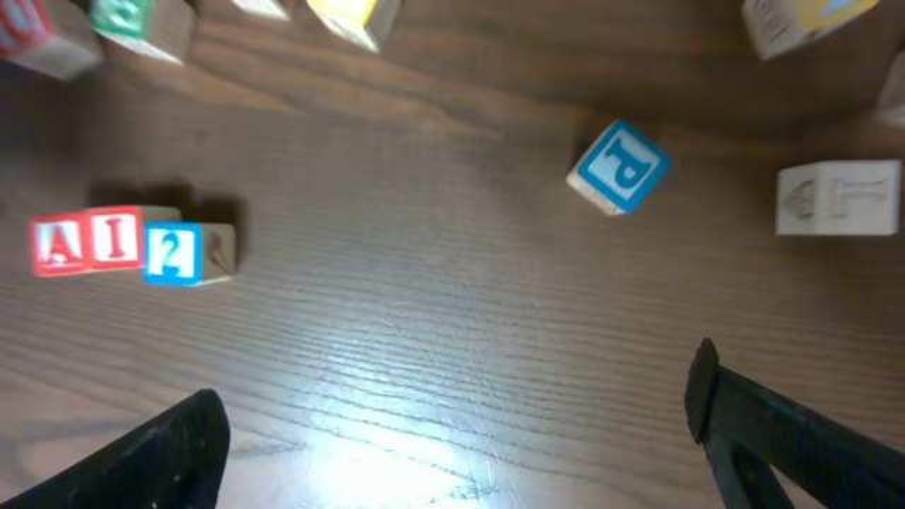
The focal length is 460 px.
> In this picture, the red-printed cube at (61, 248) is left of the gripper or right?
left
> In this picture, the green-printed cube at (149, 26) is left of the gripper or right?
left
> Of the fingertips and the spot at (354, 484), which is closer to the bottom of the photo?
the spot at (354, 484)
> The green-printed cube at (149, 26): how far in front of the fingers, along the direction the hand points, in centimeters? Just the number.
17.1
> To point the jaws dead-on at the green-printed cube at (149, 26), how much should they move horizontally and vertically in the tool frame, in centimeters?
left by 14.5, up by 7.9
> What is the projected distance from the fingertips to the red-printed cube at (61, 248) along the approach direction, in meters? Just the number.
0.134
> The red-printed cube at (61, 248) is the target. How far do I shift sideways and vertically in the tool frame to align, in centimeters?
left by 19.3, down by 2.1
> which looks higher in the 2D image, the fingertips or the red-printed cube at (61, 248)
the red-printed cube at (61, 248)
